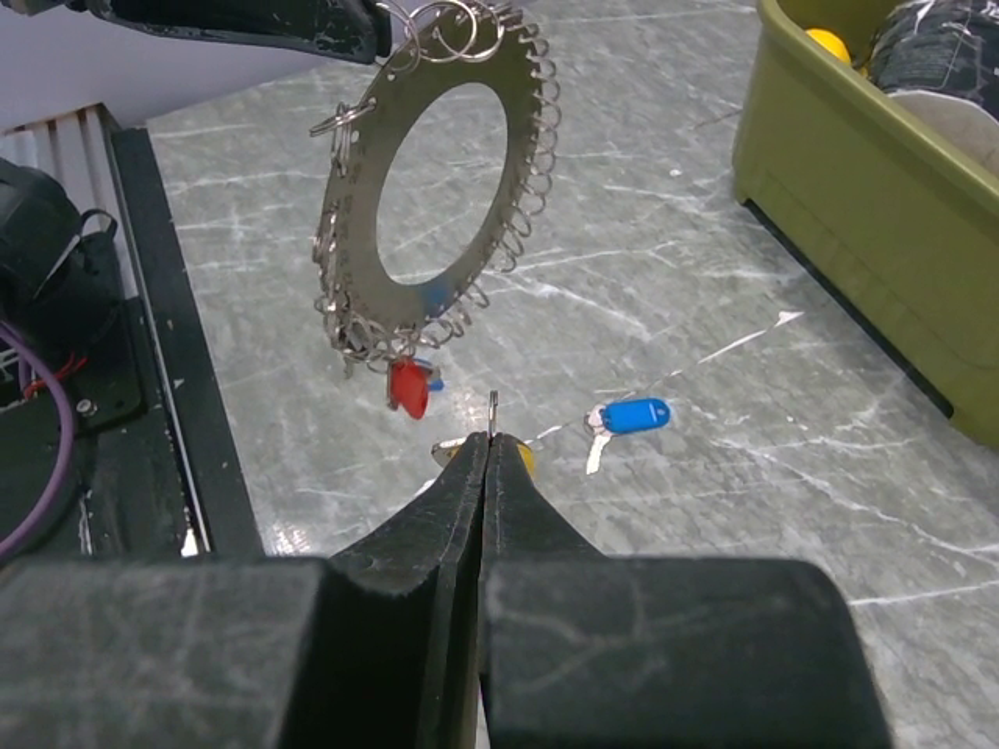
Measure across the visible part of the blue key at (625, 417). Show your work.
True size ≈ 4.7 cm
Opposite edges: (603, 420), (668, 412)
Size in pixels = √((668 − 603)² + (420 − 412)²) = 65 px
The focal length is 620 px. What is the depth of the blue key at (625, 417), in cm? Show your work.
Depth = focal length × true size ÷ size in pixels = 620 × 4.7 ÷ 65 = 44.8 cm
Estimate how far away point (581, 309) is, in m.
0.487
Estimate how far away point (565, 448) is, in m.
0.426
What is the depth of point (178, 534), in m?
0.401
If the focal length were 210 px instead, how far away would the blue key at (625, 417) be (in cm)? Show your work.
Depth = focal length × true size ÷ size in pixels = 210 × 4.7 ÷ 65 = 15.2 cm
